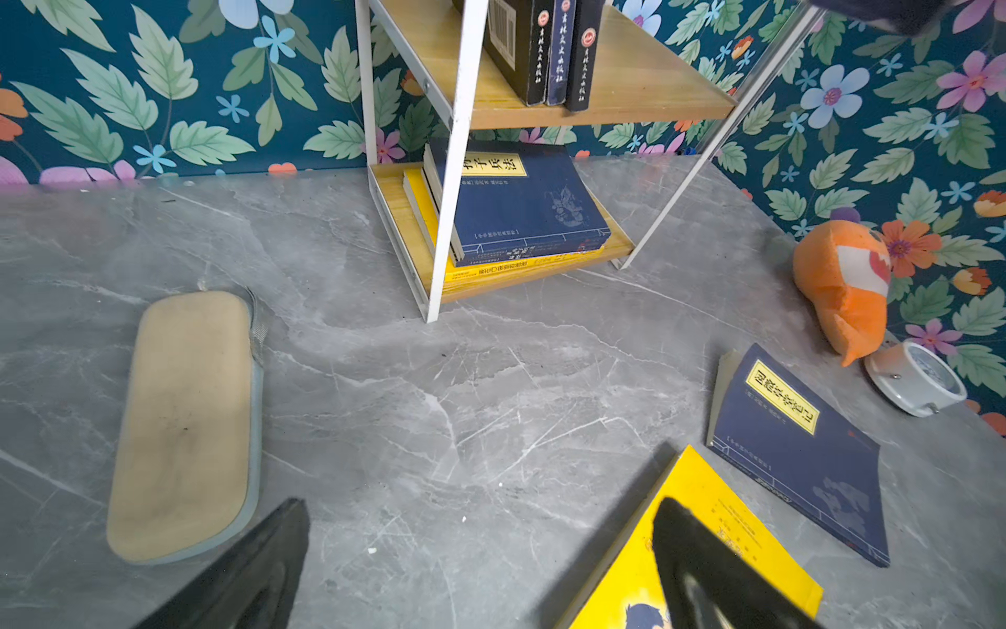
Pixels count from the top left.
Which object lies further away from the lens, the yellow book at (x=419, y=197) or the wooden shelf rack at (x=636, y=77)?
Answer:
yellow book
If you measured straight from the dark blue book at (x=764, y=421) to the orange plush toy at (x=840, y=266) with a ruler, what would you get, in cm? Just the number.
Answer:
28.0
